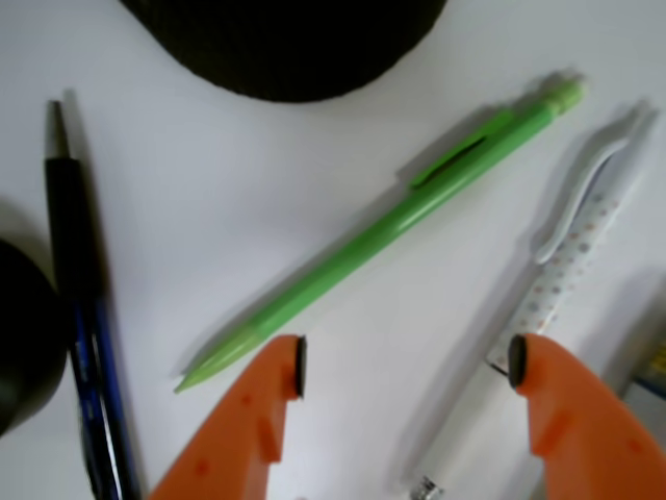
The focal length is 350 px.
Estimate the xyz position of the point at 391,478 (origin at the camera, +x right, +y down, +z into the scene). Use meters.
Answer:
(0.015, 0.069, 0.111)

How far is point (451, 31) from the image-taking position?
0.103 metres

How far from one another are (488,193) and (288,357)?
0.074 metres

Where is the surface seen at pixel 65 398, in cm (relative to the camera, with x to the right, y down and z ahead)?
(-8.6, 4.4, 10.9)

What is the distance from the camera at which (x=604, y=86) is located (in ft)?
0.341

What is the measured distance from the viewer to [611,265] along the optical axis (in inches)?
4.20

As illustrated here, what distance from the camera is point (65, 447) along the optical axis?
4.32 inches

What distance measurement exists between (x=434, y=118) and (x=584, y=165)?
0.154 feet

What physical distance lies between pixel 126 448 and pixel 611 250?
157 millimetres

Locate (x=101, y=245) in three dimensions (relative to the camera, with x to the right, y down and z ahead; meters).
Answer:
(-0.072, -0.003, 0.106)

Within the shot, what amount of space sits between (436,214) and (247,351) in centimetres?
6.9

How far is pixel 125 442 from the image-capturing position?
0.106 meters

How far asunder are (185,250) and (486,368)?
3.74 inches

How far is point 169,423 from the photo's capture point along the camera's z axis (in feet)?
0.359

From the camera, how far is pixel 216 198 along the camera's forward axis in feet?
0.344

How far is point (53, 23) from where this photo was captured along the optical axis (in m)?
0.099

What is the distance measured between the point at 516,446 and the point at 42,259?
0.155 m

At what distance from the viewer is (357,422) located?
110 mm
